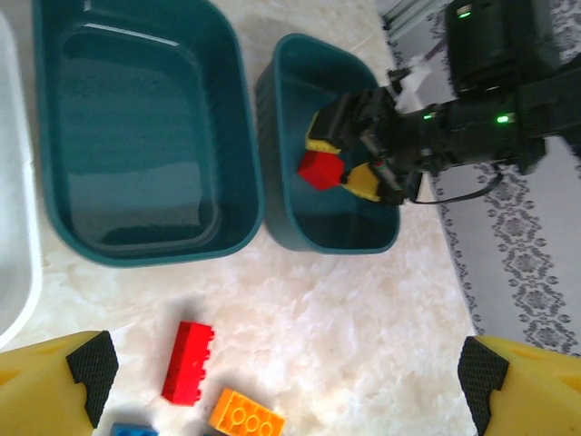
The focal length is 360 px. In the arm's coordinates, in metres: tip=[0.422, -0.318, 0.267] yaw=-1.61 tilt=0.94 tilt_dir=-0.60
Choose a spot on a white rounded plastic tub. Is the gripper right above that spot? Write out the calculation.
White rounded plastic tub: pixel (21, 270)
Where the gripper would land: (108, 335)
Offset right in the picture ~ -0.066 m
Offset up in the picture ~ 0.041 m
Picture right, in the arm's axes = (cos(yaw), sin(yaw)) = (cos(-1.61), sin(-1.61)) = (-0.039, -0.999)
Picture up, in the arm's axes = (-sin(yaw), cos(yaw)) = (0.999, -0.039)
Move = offset right * picture right + offset up * picture up = -0.066 * (-0.039, -0.999) + 0.041 * (0.999, -0.039) = (0.044, 0.064) m
Target = tip + move = (0.422, -0.318) + (0.044, 0.064) = (0.466, -0.254) m
Distance to move = sqrt(0.044**2 + 0.064**2) = 0.078 m
Lined up (within 0.02 m)? 0.078 >= 0.02, so no
